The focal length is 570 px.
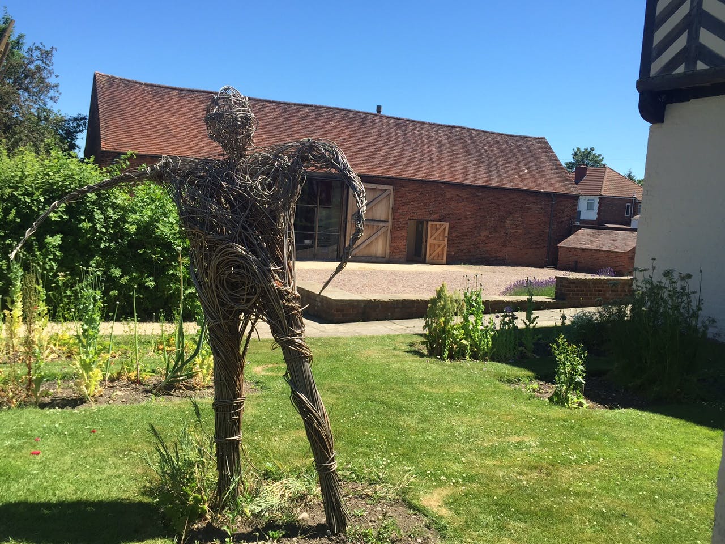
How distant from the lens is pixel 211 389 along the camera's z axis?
230 inches

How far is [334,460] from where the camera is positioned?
3.11 m

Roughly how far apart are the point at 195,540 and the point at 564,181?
26.0 m

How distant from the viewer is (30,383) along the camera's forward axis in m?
5.00

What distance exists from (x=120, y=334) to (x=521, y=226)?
20329 millimetres

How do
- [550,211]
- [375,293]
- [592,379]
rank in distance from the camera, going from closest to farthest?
[592,379], [375,293], [550,211]

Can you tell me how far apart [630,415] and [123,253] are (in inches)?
292

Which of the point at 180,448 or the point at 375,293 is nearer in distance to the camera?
the point at 180,448

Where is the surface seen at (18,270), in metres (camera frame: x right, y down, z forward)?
(-3.44, -0.01, 5.73)

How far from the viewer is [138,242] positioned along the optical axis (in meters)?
9.03

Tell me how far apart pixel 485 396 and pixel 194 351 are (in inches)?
115

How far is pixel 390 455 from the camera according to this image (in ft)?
14.0

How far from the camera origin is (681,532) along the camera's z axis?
3.32 meters

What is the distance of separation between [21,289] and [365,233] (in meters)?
16.7

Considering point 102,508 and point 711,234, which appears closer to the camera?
point 102,508

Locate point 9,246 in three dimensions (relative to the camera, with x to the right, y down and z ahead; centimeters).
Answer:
(-509, -36, 827)

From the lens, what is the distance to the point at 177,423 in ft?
15.4

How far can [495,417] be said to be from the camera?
5211mm

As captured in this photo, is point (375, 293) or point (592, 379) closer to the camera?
point (592, 379)

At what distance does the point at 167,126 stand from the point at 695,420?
19047 millimetres

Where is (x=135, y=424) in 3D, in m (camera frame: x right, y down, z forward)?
(-1.85, 1.24, 4.67)

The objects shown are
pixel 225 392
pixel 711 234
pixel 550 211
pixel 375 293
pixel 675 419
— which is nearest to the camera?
pixel 225 392

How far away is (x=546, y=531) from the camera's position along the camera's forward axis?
330 cm
